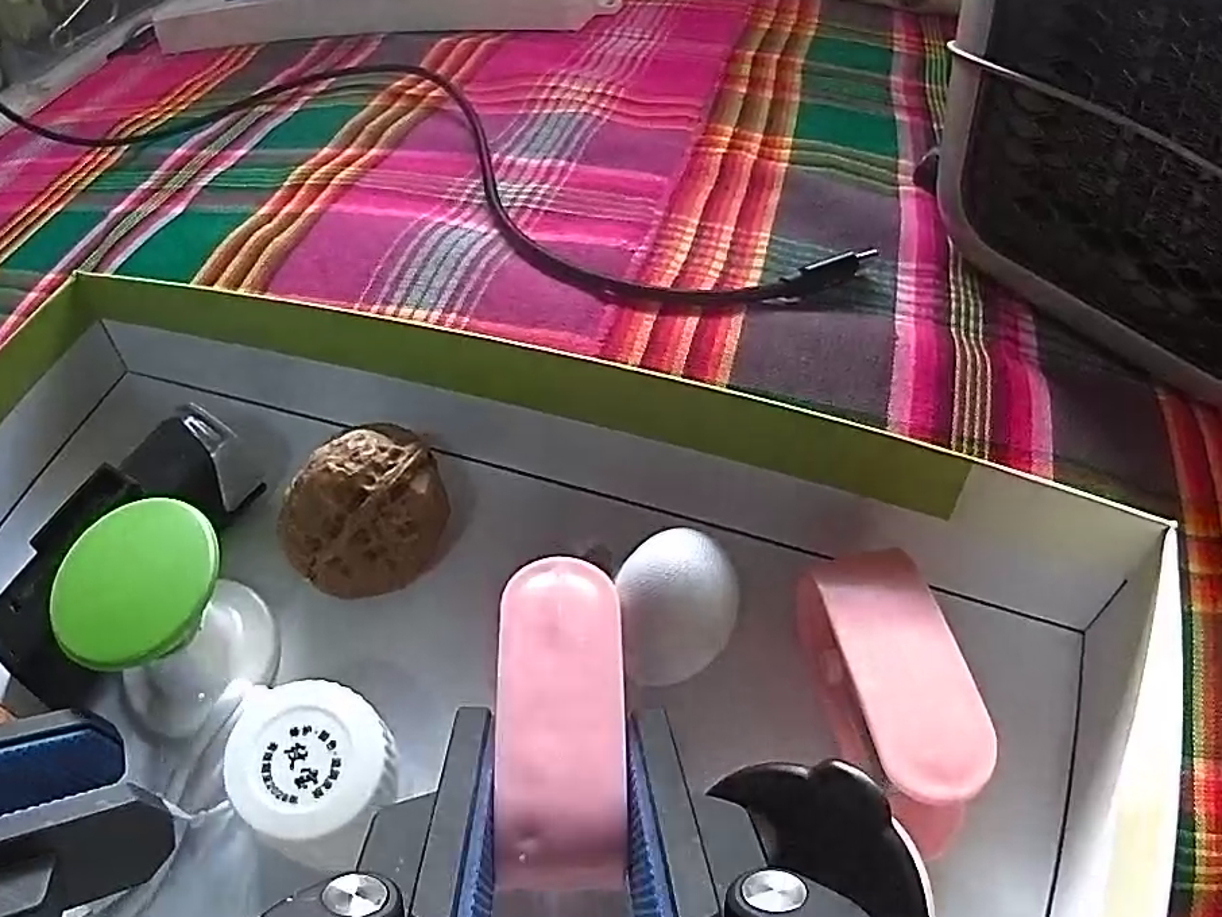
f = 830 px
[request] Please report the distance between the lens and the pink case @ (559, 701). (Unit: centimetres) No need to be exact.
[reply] ~11 centimetres
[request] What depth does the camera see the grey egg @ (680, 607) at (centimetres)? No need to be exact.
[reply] ~12 centimetres
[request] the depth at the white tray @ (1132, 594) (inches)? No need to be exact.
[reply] ~4 inches
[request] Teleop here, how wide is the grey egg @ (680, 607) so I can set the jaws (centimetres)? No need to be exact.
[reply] ~2 centimetres
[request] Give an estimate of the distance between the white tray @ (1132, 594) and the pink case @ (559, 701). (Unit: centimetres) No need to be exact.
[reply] ~10 centimetres
